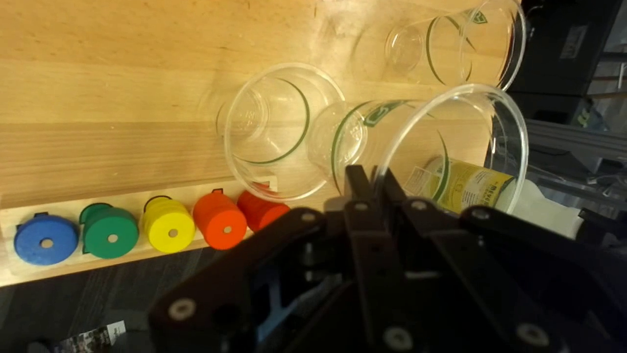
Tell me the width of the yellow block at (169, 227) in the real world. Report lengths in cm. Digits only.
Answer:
3.5
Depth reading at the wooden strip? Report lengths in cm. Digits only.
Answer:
27.1
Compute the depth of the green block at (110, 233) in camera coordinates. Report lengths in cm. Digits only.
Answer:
27.1
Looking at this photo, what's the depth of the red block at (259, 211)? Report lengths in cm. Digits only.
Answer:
31.0
